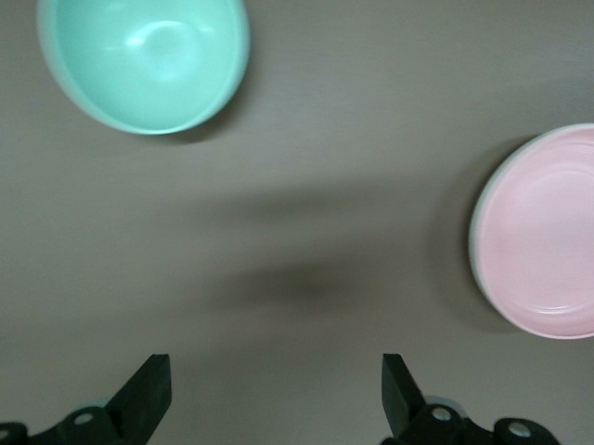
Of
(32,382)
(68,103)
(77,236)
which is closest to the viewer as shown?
(68,103)

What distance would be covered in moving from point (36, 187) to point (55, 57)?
12.8 cm

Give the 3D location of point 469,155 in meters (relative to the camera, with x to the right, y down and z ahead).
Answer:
(0.158, -0.067, 0.335)

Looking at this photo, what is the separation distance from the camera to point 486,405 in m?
0.391

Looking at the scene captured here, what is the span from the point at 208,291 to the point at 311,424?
18.3cm

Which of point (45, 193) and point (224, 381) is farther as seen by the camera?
point (224, 381)

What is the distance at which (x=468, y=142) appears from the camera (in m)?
0.332

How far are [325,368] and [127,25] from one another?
0.356 m

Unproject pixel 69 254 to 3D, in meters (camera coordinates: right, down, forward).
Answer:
(-0.216, 0.026, 0.334)

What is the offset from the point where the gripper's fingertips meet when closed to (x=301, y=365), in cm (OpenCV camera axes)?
(1.2, 8.1, 20.4)

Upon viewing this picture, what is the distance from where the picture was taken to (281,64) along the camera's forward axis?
30.9 centimetres

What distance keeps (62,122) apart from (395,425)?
0.343m

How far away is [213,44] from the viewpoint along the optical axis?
0.933 feet

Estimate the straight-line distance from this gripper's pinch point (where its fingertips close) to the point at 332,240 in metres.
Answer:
0.191

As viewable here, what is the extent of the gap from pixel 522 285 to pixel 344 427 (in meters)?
0.237

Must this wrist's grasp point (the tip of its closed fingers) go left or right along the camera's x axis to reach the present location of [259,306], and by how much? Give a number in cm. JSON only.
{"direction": "left", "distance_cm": 2.9}

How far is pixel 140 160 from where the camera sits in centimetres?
32.0

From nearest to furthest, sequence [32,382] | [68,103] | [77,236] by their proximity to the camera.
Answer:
[68,103] < [77,236] < [32,382]

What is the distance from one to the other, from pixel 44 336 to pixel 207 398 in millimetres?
171

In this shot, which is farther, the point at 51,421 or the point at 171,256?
the point at 51,421

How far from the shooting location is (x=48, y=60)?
30.0 cm

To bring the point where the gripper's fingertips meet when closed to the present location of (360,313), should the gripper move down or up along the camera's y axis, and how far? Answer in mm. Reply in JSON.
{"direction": "down", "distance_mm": 26}

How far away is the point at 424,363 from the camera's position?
37.6 centimetres

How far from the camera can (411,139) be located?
329 mm

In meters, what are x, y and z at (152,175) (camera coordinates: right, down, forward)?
(-0.133, -0.046, 0.324)

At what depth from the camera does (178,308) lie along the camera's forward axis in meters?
0.349
